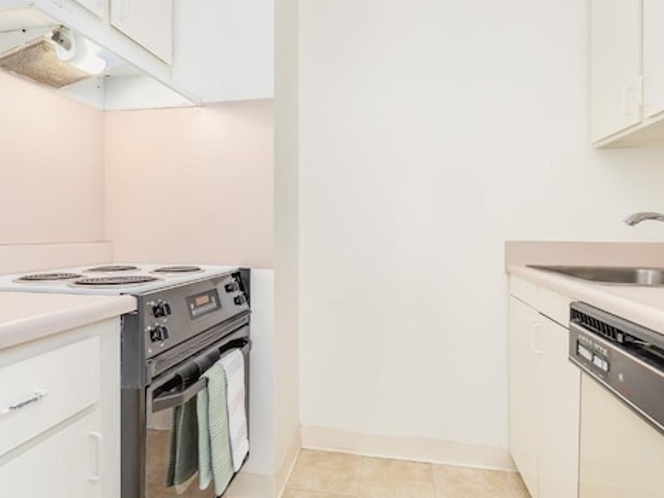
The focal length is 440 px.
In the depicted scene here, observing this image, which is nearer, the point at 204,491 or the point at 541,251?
the point at 204,491

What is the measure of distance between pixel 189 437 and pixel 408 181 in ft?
4.66

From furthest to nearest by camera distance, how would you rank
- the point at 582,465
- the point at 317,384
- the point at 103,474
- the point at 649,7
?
1. the point at 317,384
2. the point at 649,7
3. the point at 582,465
4. the point at 103,474

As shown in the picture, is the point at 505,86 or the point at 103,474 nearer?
the point at 103,474

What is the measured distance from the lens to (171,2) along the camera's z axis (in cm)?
181

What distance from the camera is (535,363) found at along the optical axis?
164 centimetres

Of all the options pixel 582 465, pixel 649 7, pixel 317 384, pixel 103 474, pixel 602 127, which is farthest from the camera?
pixel 317 384

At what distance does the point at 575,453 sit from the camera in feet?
4.21

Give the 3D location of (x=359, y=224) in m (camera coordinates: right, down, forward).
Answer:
(0.13, -0.12, 2.14)

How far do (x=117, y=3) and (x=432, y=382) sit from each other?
2028 millimetres

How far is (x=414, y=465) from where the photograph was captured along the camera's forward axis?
6.85 ft

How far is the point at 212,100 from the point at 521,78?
4.54 feet

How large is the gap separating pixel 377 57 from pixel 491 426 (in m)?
1.81

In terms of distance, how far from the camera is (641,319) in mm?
923

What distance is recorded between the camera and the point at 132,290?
1101mm

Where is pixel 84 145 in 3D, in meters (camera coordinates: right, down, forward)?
(-1.05, -0.44, 1.82)

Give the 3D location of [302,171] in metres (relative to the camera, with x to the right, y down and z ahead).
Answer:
(-0.15, -0.39, 2.18)

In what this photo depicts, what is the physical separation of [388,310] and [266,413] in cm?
74

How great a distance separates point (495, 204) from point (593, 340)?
1023 mm

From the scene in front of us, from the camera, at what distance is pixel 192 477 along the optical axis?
4.39 ft

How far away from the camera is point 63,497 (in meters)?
0.90

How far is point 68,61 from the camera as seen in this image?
1.27 metres

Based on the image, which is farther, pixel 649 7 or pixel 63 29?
pixel 649 7
